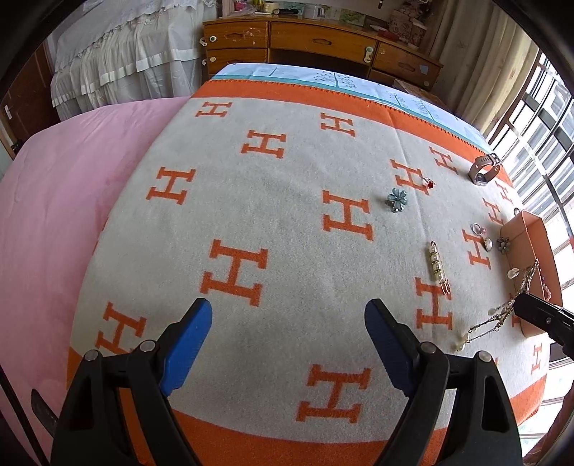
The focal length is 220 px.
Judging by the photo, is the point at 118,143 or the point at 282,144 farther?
the point at 118,143

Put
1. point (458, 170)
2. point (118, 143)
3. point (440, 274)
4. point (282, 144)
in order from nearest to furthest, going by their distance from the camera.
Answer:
point (440, 274) → point (282, 144) → point (458, 170) → point (118, 143)

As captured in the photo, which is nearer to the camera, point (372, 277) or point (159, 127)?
point (372, 277)

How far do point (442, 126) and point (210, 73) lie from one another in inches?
45.24

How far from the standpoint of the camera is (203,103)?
0.270 m

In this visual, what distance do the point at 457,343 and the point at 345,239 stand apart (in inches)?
5.87

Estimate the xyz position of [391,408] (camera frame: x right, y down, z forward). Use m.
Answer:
(0.080, 0.126, 0.118)

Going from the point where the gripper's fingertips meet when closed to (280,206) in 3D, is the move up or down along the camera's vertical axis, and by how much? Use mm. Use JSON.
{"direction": "up", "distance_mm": 67}

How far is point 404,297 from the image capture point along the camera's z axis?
0.160m

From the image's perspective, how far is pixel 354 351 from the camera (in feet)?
0.459

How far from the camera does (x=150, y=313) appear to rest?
0.141m

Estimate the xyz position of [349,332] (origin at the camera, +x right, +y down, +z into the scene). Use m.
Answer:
(0.046, 0.064, 0.146)

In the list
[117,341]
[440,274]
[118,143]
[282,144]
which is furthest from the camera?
[118,143]

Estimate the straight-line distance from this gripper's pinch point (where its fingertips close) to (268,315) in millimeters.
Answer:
27

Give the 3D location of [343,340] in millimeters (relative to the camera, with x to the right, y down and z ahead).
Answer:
(42, 70, 144)

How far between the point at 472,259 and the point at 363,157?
0.174 meters

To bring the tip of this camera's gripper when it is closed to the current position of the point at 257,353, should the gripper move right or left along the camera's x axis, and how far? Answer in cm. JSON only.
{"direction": "left", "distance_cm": 1.9}

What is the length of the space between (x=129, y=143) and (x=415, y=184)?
602mm

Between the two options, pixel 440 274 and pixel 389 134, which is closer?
pixel 440 274

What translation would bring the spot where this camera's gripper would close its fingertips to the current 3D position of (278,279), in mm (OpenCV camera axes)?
(-5, -8, 30)

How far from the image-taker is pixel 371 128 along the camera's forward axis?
10.32 inches

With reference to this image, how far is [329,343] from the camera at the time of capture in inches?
5.60

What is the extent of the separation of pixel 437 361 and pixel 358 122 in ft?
0.993

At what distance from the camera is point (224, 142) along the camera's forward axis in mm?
226

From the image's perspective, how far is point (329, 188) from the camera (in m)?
0.203

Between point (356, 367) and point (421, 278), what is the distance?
3.81 inches

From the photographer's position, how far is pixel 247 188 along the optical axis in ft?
0.644
